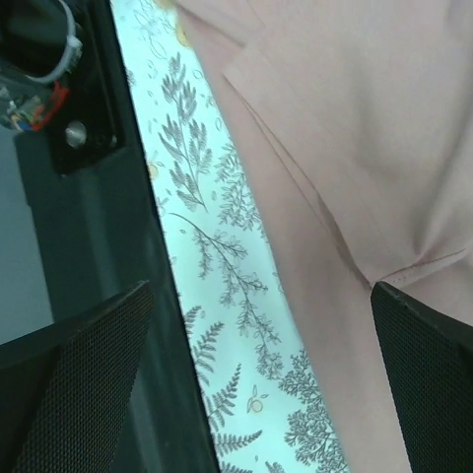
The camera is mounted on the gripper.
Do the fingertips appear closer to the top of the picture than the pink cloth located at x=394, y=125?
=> no
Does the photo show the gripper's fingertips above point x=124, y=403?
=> yes
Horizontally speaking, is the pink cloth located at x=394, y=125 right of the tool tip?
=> yes
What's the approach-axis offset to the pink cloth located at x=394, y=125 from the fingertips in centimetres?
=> 10.5cm
